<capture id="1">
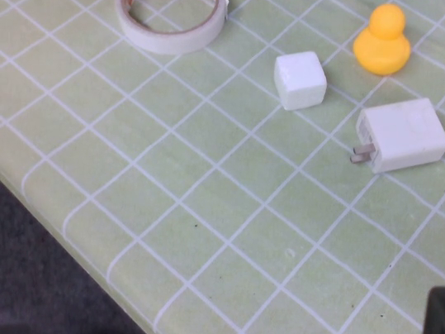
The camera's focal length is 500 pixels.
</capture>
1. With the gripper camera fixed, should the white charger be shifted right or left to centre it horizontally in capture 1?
Left.
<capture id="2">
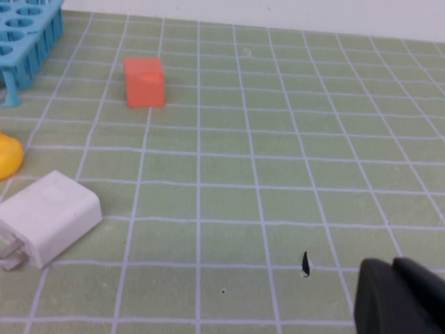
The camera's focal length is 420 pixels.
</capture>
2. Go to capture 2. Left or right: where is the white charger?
Left.
